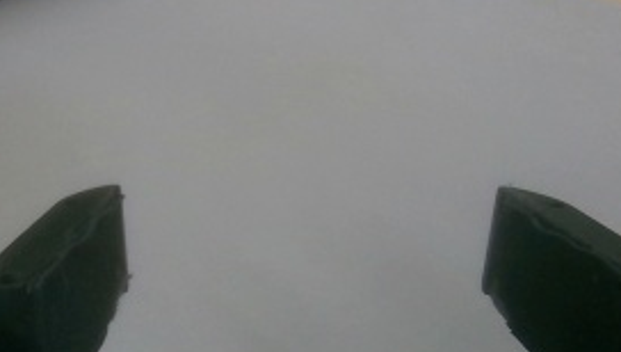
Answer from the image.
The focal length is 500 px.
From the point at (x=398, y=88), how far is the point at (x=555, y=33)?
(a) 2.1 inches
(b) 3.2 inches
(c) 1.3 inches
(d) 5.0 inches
(d)
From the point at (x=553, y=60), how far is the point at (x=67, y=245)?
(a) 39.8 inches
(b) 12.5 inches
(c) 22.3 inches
(b)
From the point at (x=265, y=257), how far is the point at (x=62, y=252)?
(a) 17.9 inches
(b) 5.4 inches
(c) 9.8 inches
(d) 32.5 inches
(b)
